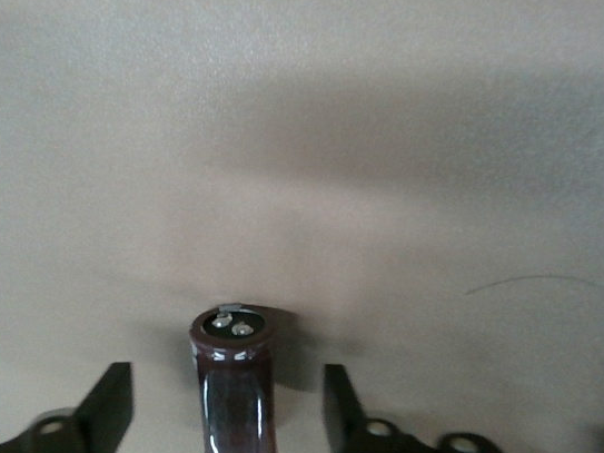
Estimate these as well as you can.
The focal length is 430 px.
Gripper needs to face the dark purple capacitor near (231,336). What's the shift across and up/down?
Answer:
Right by 3 mm, up by 30 mm
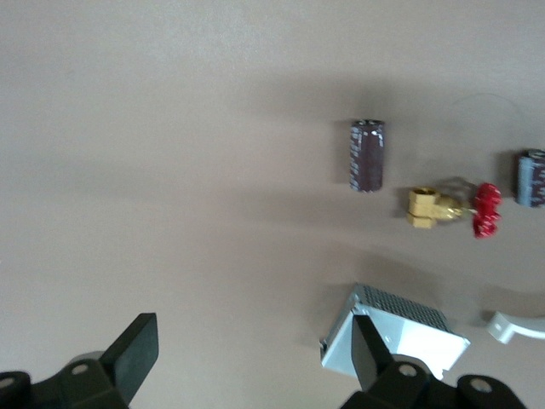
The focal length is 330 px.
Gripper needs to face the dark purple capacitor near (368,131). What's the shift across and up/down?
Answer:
Right by 91 mm, up by 117 mm
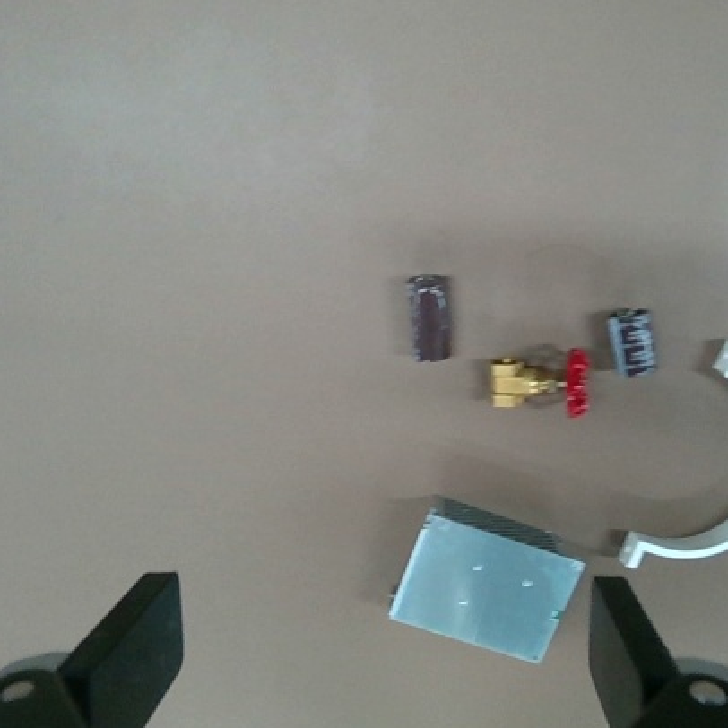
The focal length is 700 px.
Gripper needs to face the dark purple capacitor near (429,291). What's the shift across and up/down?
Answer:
Right by 10 mm, up by 76 mm
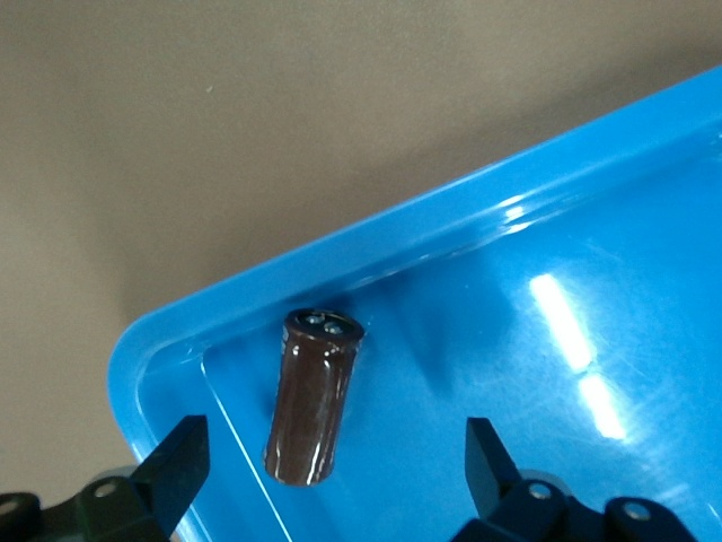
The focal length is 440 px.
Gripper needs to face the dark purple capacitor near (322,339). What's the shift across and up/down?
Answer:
Left by 4 mm, up by 42 mm
